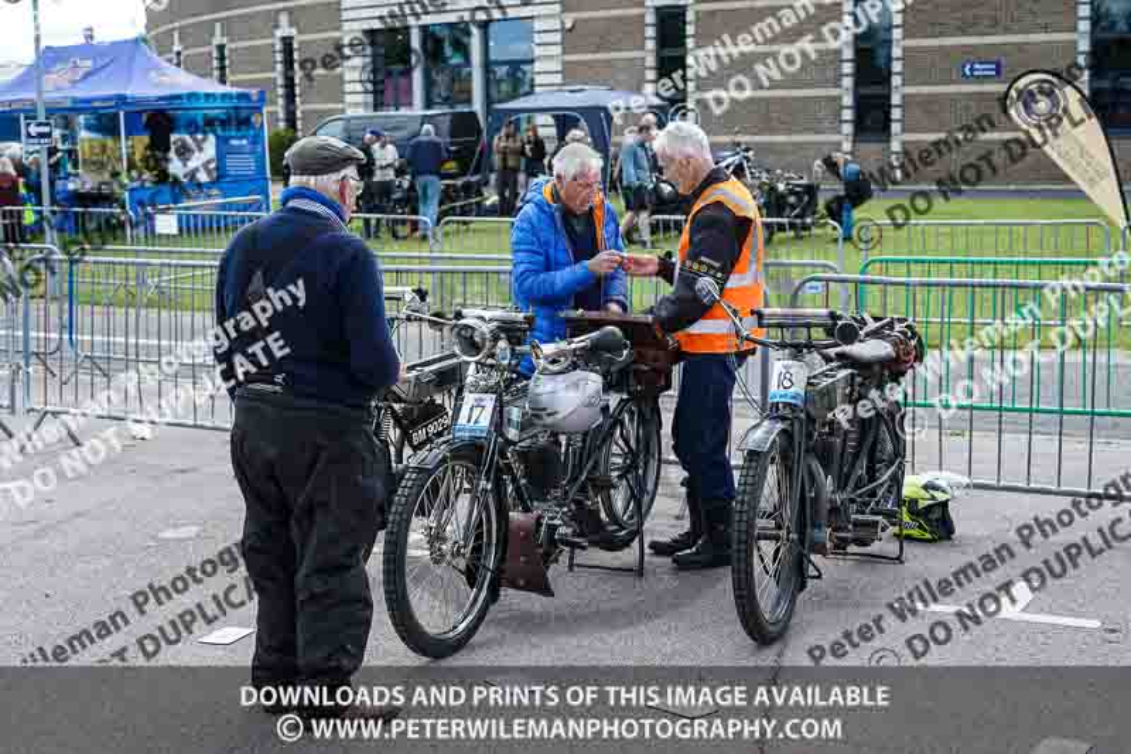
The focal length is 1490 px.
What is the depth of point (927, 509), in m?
6.988
